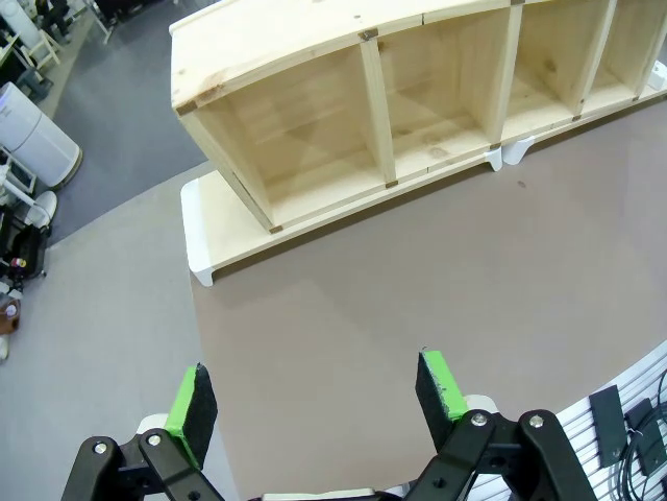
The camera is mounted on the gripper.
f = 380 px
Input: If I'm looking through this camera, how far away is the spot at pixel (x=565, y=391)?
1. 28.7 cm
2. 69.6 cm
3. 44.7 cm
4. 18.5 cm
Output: 3
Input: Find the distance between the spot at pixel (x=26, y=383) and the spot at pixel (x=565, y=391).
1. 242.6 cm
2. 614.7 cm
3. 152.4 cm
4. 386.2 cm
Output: 1
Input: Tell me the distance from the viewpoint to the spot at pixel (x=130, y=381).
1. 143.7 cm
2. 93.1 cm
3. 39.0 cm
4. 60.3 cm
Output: 1
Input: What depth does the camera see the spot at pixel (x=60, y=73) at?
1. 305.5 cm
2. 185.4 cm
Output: 1
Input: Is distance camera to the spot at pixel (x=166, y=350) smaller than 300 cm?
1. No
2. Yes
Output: 2
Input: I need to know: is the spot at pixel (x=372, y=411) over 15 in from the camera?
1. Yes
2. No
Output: 1
